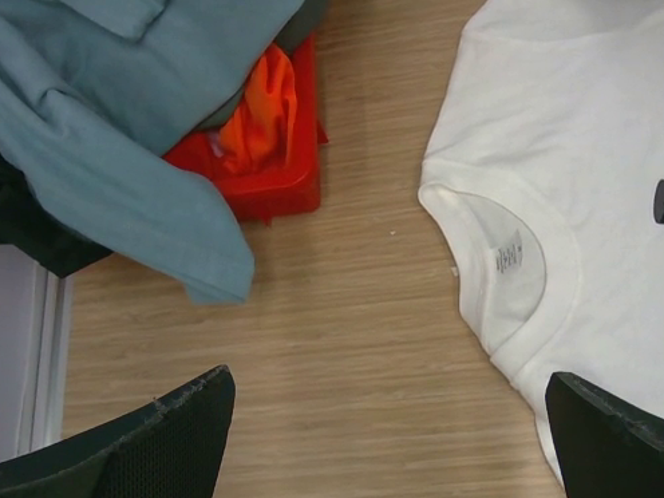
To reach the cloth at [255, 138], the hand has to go left.
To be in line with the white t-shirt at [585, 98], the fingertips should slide 150 mm right.
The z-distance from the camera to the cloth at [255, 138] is 394 mm.
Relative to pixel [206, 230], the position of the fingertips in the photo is lower.
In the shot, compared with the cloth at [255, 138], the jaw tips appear lower.
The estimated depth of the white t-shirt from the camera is 420 mm.
